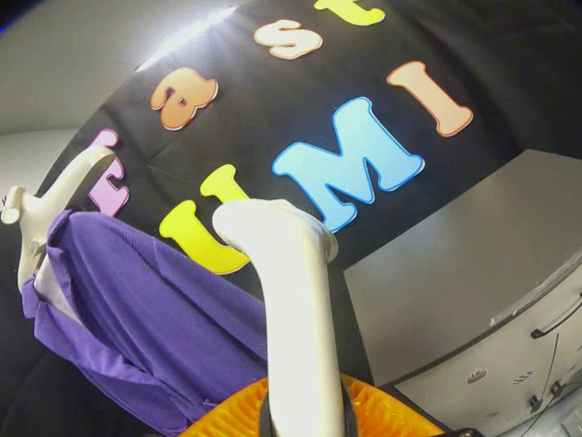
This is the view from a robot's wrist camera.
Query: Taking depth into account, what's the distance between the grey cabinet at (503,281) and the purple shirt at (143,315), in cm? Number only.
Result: 46.2
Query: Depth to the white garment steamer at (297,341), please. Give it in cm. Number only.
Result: 11.0
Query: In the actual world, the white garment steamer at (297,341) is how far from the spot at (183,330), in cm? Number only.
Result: 25.2
